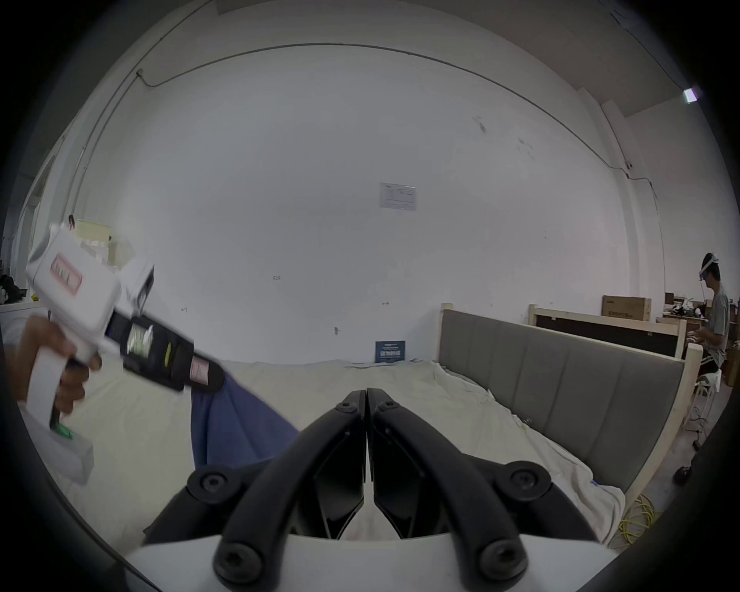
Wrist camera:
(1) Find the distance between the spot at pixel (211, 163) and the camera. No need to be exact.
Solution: roughly 100 cm
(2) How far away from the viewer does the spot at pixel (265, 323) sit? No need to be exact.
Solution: roughly 112 cm
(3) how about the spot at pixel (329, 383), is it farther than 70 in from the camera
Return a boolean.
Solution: false
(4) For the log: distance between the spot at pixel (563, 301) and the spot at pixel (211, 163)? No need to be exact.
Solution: roughly 295 cm
